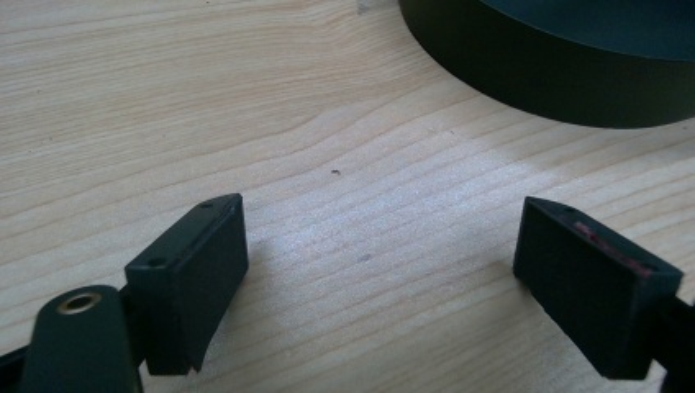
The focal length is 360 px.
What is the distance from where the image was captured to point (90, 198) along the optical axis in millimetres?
117

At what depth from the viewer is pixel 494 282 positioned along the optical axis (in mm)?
107

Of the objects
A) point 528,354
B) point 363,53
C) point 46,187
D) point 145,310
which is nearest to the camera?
point 145,310

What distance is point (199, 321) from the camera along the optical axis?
68 mm

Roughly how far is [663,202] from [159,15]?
212mm

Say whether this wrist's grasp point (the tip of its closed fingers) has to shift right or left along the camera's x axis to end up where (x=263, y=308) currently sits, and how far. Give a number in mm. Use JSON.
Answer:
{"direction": "left", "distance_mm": 34}

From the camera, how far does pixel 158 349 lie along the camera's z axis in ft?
0.208

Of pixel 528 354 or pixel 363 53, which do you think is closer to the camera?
pixel 528 354

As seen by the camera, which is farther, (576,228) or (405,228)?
(405,228)

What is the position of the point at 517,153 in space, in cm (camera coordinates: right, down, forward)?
(6.1, -1.6, 12.8)

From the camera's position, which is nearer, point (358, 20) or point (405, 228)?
point (405, 228)

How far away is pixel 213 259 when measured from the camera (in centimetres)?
7.4

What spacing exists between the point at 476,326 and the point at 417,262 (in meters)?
0.024

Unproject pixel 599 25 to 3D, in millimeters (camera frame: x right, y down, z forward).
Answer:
(110, -75, 155)

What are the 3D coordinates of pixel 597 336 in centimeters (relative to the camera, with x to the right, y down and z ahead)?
(4.8, 2.7, 6.7)

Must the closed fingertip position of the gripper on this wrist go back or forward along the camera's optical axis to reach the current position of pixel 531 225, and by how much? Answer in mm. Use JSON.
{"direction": "back", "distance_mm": 28}

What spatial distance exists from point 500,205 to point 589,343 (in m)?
0.055

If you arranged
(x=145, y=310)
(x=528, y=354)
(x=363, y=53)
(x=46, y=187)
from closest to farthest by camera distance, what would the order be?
(x=145, y=310)
(x=528, y=354)
(x=46, y=187)
(x=363, y=53)

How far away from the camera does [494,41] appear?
12.1 cm

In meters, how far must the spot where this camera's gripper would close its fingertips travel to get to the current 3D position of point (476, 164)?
0.042

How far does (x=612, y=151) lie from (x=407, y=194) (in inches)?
3.05

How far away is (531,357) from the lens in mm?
97

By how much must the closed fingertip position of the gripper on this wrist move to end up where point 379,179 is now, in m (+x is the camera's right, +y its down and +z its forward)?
(0.001, -0.013, 0.009)

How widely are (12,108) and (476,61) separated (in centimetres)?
17.6

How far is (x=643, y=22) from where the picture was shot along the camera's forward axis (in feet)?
0.512

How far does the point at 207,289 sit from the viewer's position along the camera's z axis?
0.071m

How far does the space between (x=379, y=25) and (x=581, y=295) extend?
5.30 inches
